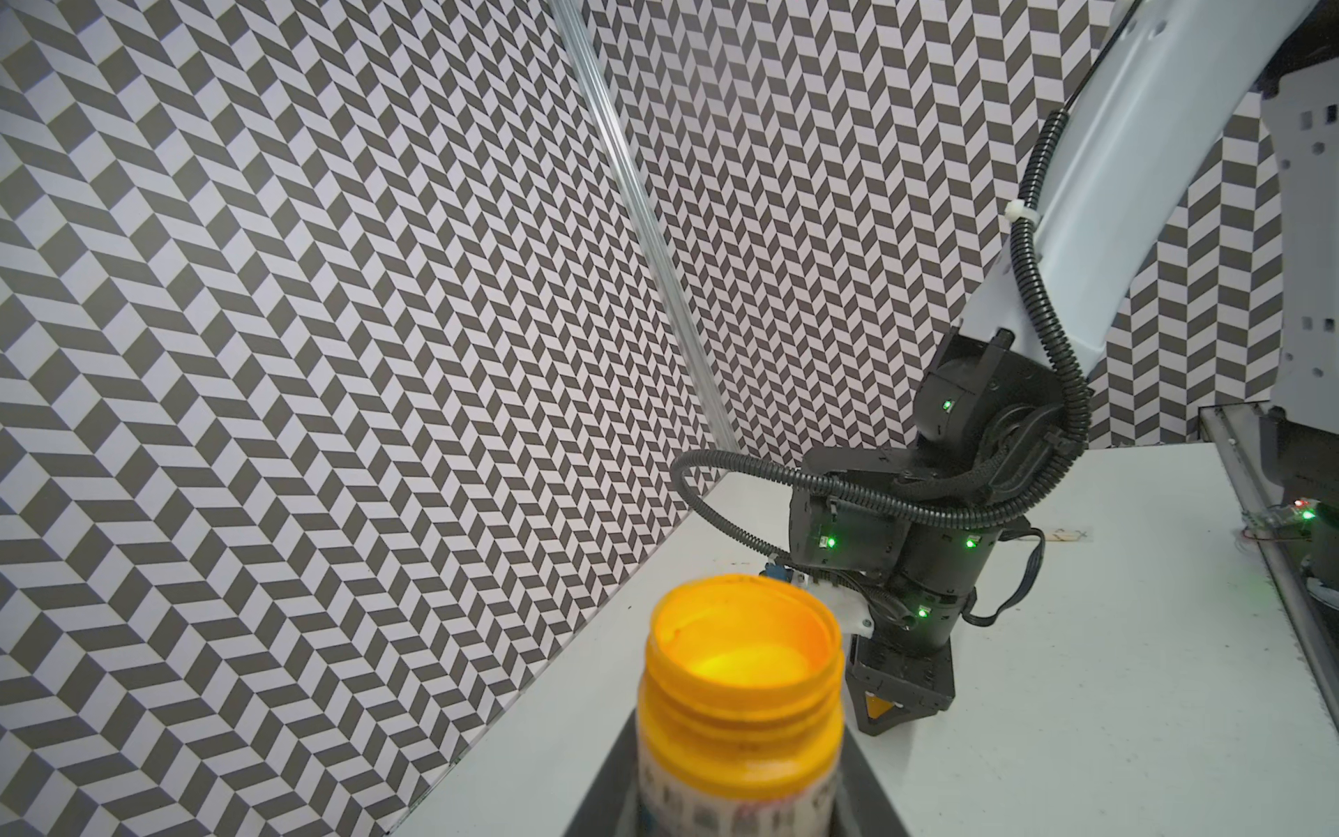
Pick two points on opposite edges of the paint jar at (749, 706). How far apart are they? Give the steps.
True span ≈ 3.0 cm
Edges: (637, 706), (840, 706)
Apparent span = 840 - 637 = 203 px
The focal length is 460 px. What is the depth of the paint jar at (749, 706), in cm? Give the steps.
Distance from the camera = focal length · true span / apparent span = 460 · 3.0 / 203 = 6.8 cm
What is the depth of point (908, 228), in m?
0.62
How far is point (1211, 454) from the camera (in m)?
0.49
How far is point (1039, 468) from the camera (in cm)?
23.6
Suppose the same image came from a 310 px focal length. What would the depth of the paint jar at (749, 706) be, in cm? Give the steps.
Distance from the camera = focal length · true span / apparent span = 310 · 3.0 / 203 = 4.6 cm
